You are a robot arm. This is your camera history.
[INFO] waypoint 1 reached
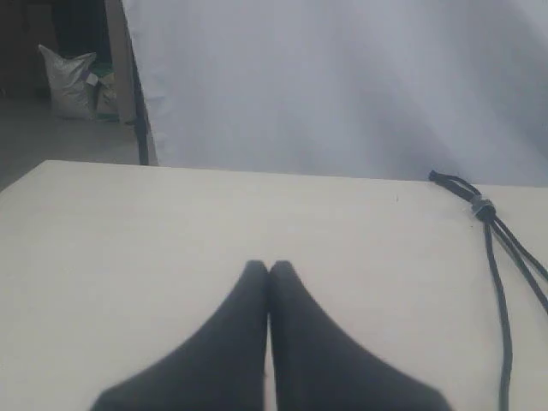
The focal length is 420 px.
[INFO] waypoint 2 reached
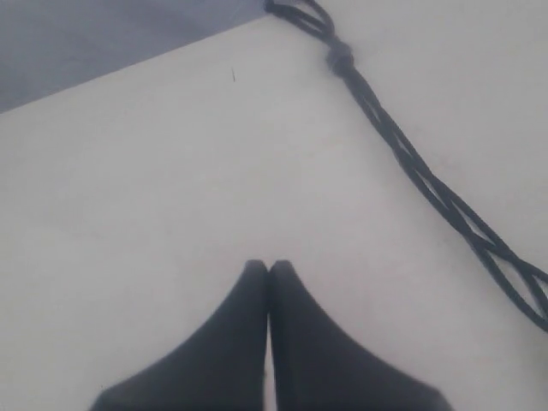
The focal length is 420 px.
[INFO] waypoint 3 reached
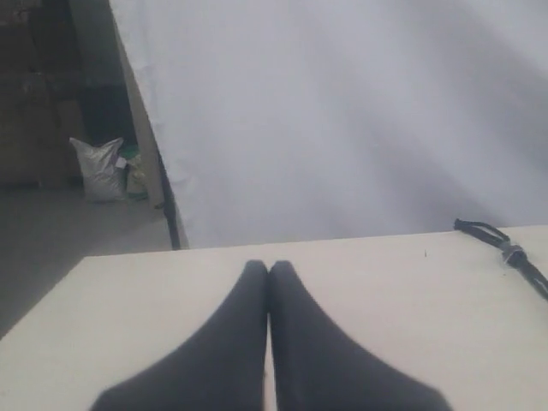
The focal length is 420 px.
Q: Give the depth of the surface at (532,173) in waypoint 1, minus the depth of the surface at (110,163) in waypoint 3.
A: -137.2 cm
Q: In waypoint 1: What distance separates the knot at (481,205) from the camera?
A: 58.5 cm
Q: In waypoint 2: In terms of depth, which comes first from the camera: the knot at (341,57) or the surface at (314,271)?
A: The surface at (314,271)
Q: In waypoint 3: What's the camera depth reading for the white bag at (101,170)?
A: 213.3 cm
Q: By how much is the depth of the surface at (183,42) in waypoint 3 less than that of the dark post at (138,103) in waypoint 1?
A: 11.5 cm
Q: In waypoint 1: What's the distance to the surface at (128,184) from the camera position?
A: 63.5 cm
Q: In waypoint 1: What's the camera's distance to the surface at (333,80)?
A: 71.6 cm
